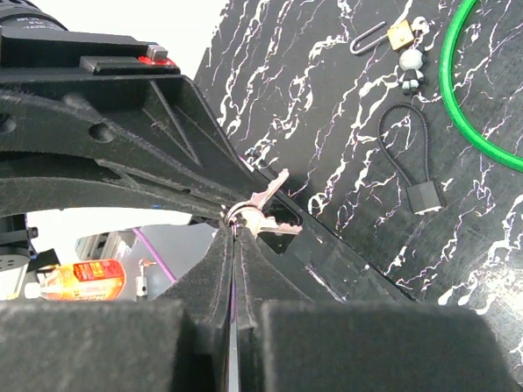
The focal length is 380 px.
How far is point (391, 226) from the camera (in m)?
0.467
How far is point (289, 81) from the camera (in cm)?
58.9
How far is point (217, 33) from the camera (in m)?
0.716
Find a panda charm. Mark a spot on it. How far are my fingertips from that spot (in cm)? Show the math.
Where the fingertips would meet: at (234, 234), depth ≈ 14.9 cm
Panda charm: at (412, 56), depth ≈ 44.5 cm
Ahead = object depth - fingertip depth = 44.5 - 14.9 = 29.6 cm
Right of the fingertips ≈ 20.6 cm
Down from the fingertips ≈ -17.1 cm
Total distance = √(ahead² + right² + down²) = √(29.6² + 20.6² + (-17.1)²) = 39.9 cm
